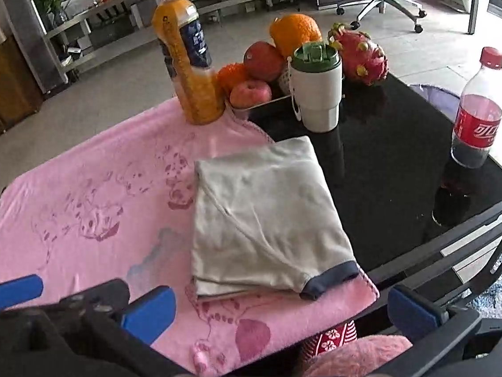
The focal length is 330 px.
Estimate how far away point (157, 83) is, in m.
1.70
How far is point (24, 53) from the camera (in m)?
1.61
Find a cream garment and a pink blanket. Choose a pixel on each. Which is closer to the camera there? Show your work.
Cream garment: pixel (268, 226), depth ≈ 45.3 cm
Pink blanket: pixel (105, 210), depth ≈ 52.9 cm
Comparison: 45.3 < 52.9
Answer: cream garment
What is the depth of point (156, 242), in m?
0.47
